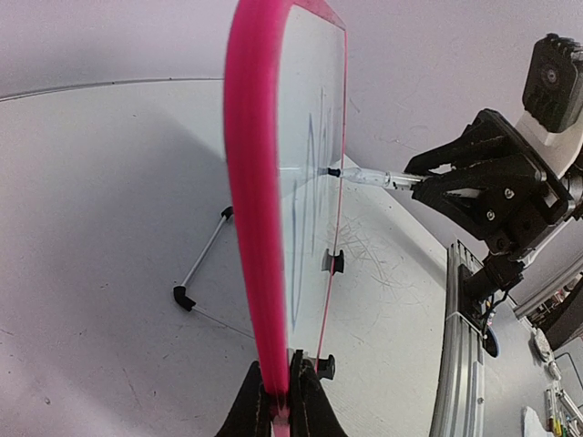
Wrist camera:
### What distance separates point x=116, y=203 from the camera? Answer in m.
roughly 0.303m

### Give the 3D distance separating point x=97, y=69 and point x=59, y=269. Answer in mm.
roughly 383mm

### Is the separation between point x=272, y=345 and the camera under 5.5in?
yep

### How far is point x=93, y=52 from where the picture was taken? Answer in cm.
roughly 39.9cm

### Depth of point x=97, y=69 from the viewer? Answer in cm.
roughly 42.9cm

